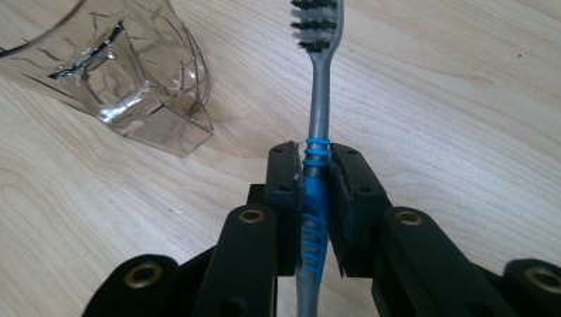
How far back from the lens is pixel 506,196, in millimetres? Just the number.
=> 159
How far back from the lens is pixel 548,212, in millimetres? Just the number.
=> 154
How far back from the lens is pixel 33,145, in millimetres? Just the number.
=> 211
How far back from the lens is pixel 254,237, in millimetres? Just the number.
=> 66
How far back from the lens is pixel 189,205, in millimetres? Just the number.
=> 184
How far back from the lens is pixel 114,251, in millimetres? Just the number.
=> 186
